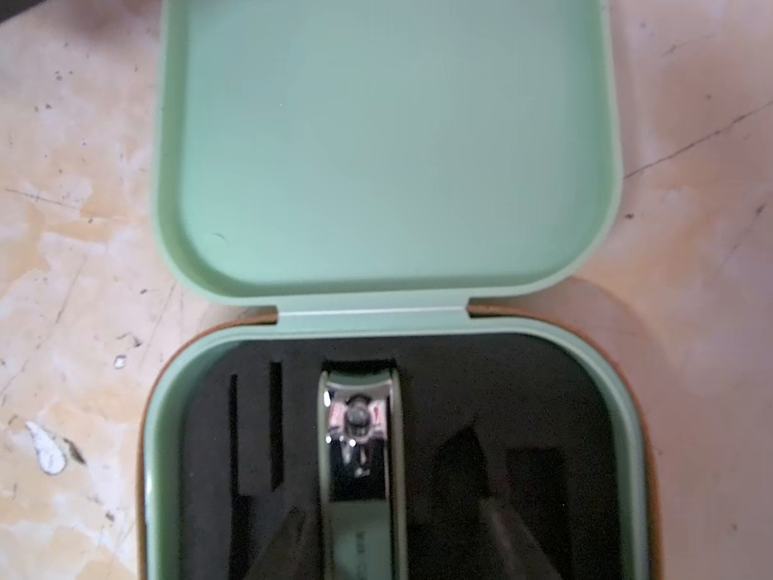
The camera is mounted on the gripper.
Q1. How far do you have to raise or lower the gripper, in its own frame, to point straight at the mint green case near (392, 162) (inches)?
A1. For the arm to point straight at the mint green case near (392, 162), its up/down shift in gripper coordinates is 2.6 inches up.

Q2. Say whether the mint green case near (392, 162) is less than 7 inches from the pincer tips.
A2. yes

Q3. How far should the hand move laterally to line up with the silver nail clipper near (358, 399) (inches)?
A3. In the left-right direction, the silver nail clipper is displaced from the claw by 0.3 inches left.

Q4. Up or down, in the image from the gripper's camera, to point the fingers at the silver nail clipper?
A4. For pointing at the silver nail clipper, the required shift in the wrist image is up.

